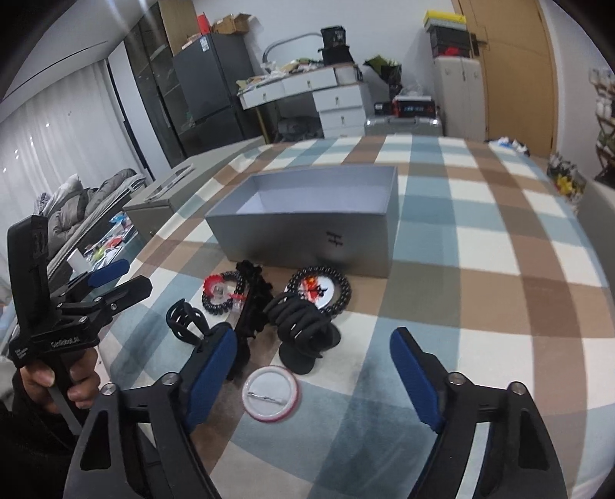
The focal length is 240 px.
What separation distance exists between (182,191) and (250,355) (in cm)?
42.4

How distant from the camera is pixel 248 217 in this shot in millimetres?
203

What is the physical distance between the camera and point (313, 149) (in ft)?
1.74

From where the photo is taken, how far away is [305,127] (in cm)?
177.3

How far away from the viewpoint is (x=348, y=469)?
0.322 feet

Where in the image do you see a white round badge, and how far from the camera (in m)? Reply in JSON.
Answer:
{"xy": [272, 394], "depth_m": 0.143}

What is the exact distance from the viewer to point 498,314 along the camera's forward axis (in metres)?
0.14

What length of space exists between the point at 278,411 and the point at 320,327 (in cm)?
6.5

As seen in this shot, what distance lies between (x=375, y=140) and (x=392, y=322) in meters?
0.49

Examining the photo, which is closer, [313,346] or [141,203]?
[313,346]

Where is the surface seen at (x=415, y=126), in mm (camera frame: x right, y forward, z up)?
(568, 1080, 795)

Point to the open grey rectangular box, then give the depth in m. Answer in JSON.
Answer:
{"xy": [308, 238], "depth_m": 0.196}

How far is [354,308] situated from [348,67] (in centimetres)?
170.3

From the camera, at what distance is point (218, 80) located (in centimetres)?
137.2

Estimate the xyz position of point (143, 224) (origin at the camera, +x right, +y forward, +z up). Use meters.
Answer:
(-0.526, 0.582, 0.129)

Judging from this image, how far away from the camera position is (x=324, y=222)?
0.582 ft

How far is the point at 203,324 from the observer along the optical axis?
0.17 metres

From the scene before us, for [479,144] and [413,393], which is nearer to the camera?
[413,393]

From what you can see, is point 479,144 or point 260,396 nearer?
point 260,396
